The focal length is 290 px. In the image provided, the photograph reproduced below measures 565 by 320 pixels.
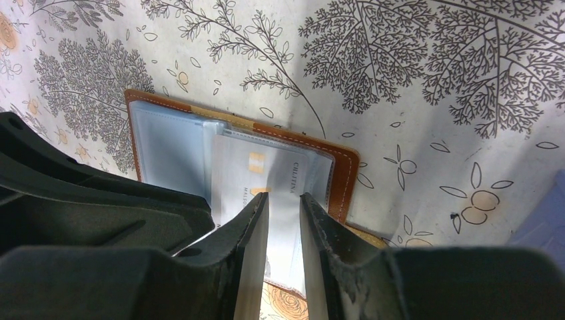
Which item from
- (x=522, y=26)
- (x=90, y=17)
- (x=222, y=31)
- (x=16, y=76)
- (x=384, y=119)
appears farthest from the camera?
(x=16, y=76)

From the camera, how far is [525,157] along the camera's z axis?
10.3 cm

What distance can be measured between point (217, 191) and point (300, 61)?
0.089 meters

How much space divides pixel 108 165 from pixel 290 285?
18.4 centimetres

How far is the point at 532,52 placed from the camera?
0.092 meters

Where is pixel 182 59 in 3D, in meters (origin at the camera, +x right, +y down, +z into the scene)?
(-0.059, -0.059, 0.164)

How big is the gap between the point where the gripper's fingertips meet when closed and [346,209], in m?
0.033

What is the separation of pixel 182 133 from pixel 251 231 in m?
0.104

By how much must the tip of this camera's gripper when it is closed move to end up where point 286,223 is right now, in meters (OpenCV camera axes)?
(0.002, 0.015, 0.012)

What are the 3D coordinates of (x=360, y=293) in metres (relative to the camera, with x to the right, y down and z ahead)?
(0.011, 0.020, 0.044)

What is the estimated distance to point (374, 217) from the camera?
142 mm

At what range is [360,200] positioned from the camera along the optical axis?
0.465ft

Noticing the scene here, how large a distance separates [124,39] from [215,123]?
3.39 inches

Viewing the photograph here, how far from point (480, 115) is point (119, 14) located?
0.201 m

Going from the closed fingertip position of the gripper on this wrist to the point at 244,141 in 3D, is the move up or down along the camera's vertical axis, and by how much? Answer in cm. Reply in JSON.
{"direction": "up", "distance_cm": 3.0}

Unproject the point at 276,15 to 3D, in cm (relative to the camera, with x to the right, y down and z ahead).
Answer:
(-0.4, -6.6, 12.8)

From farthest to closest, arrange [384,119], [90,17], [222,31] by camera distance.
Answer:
[90,17] → [222,31] → [384,119]

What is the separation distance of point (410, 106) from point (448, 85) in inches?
0.59

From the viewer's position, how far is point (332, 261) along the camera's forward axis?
62mm

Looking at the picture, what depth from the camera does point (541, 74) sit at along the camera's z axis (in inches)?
3.67

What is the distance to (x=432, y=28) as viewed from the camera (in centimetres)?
10.3

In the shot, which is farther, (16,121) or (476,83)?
(16,121)

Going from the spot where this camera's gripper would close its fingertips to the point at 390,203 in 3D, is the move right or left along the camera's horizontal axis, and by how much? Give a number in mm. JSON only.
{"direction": "right", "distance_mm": 50}

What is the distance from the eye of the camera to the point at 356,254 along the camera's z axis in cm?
7.2

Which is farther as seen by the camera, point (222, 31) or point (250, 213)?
point (222, 31)

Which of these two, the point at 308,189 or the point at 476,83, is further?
the point at 308,189

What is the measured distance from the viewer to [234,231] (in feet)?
0.303
